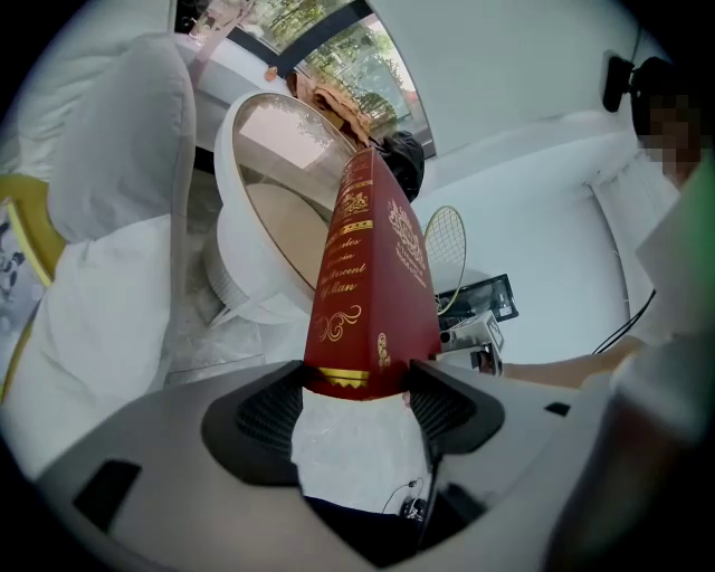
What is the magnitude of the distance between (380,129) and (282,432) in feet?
3.990

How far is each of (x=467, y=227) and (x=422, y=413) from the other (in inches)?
72.41

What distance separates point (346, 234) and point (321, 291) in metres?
0.044

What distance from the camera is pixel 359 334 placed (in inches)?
3.23

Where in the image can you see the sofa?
(112,223)

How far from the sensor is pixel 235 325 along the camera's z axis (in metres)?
0.441

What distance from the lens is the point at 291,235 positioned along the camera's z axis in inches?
19.78

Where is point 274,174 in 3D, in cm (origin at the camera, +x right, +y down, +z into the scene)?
(-28.7, -37.2, 48.9)

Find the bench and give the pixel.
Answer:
[241, 168]

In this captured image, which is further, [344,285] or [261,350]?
[261,350]

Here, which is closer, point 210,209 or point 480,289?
point 210,209

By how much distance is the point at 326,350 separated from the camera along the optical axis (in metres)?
0.084

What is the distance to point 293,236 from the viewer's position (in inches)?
20.13

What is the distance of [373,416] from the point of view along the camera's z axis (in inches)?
31.87

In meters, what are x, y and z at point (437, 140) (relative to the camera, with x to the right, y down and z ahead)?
(0.461, -0.822, 0.746)

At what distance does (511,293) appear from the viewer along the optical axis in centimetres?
114.5

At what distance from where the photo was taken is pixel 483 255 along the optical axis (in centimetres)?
157.4

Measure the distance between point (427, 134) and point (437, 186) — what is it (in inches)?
14.89

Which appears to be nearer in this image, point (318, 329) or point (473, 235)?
point (318, 329)
